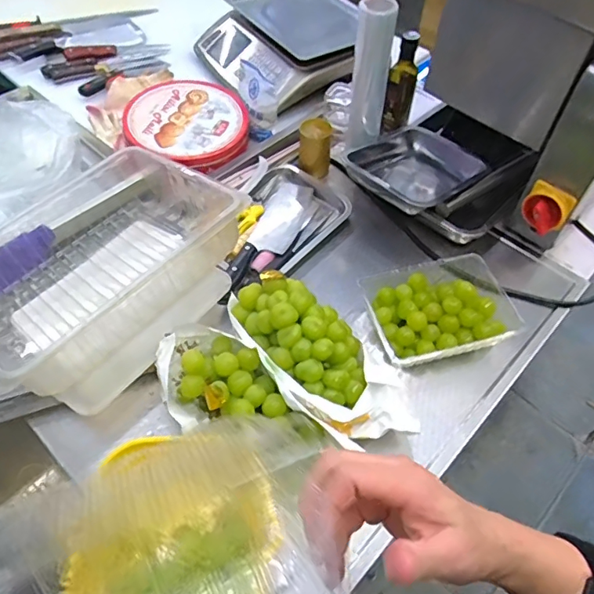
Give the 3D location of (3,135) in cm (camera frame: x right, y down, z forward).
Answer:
(-51.7, -28.5, 88.0)

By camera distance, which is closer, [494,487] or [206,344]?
[206,344]

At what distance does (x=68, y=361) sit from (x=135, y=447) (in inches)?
4.80

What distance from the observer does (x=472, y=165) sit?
939mm

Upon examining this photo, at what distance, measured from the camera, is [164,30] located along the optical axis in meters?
1.30

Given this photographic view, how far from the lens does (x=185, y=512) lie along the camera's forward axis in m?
0.55

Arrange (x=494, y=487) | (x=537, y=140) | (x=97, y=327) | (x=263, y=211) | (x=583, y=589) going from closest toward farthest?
(x=583, y=589)
(x=97, y=327)
(x=537, y=140)
(x=263, y=211)
(x=494, y=487)

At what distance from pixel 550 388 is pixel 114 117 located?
151.0 cm

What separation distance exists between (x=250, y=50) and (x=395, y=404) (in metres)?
0.88

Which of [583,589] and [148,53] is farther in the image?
[148,53]

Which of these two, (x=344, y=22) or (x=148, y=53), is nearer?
(x=344, y=22)

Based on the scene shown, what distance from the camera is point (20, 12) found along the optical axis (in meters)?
1.33

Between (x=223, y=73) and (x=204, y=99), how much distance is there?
0.700ft

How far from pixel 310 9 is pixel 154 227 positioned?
0.72 m

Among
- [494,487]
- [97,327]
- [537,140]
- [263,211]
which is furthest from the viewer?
[494,487]

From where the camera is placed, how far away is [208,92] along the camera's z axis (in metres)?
0.99

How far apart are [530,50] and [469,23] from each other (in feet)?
0.32

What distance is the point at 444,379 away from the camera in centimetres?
74.2

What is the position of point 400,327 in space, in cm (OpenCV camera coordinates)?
(15.3, 4.4, 73.5)

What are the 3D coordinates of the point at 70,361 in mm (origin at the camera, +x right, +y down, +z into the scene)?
(-253, 72, 560)

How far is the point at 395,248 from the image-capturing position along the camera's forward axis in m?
0.92

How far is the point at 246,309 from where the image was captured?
67.4cm

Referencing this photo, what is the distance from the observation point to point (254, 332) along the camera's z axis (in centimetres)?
64.7
